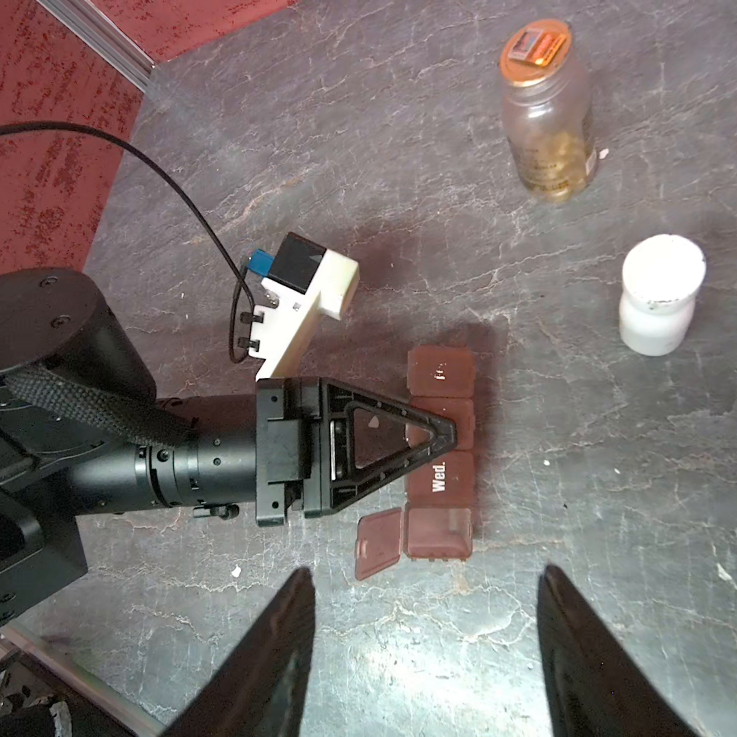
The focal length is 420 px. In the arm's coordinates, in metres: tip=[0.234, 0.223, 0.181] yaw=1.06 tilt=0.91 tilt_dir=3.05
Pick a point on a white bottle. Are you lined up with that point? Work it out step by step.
White bottle: pixel (661, 300)
Spot straight below the gripper: (553, 545)
Gap right in the image ≈ 0.069 m
Gap up in the image ≈ 0.097 m
Image right, in the arm's axes = (cos(yaw), sin(yaw)) = (cos(1.06), sin(1.06)) = (0.489, 0.872)
Image up, in the arm's axes = (-sin(yaw), cos(yaw)) = (-0.872, 0.489)
Move = gap right × image right + gap up × image up = 0.069 × (0.489, 0.872) + 0.097 × (-0.872, 0.489) = (-0.051, 0.108) m
Goal = tip + move = (0.234, 0.223) + (-0.051, 0.108) = (0.183, 0.331) m
Length of the move = √((-0.051)² + 0.108²) = 0.119 m
Lined up (within 0.02 m)? 0.119 ≥ 0.02, so no
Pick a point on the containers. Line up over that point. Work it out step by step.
Containers: pixel (440, 486)
Spot straight below the gripper: (553, 545)
Gap right in the image ≈ -0.052 m
Gap up in the image ≈ 0.030 m
Image right, in the arm's axes = (cos(yaw), sin(yaw)) = (cos(1.06), sin(1.06)) = (0.489, 0.872)
Image up, in the arm's axes = (-sin(yaw), cos(yaw)) = (-0.872, 0.489)
Move = gap right × image right + gap up × image up = -0.052 × (0.489, 0.872) + 0.030 × (-0.872, 0.489) = (-0.052, -0.031) m
Goal = tip + move = (0.234, 0.223) + (-0.052, -0.031) = (0.182, 0.192) m
Length of the move = √((-0.052)² + (-0.031)²) = 0.061 m
Lined up already (within 0.02 m)? 0.061 ≥ 0.02, so no
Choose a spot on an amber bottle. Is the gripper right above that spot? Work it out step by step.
Amber bottle: pixel (547, 108)
Spot straight below the gripper: (553, 545)
Gap right in the image ≈ 0.035 m
Gap up in the image ≈ 0.210 m
Image right, in the arm's axes = (cos(yaw), sin(yaw)) = (cos(1.06), sin(1.06)) = (0.489, 0.872)
Image up, in the arm's axes = (-sin(yaw), cos(yaw)) = (-0.872, 0.489)
Move = gap right × image right + gap up × image up = 0.035 × (0.489, 0.872) + 0.210 × (-0.872, 0.489) = (-0.166, 0.133) m
Goal = tip + move = (0.234, 0.223) + (-0.166, 0.133) = (0.068, 0.356) m
Length of the move = √((-0.166)² + 0.133²) = 0.213 m
Lined up (within 0.02 m)? 0.213 ≥ 0.02, so no
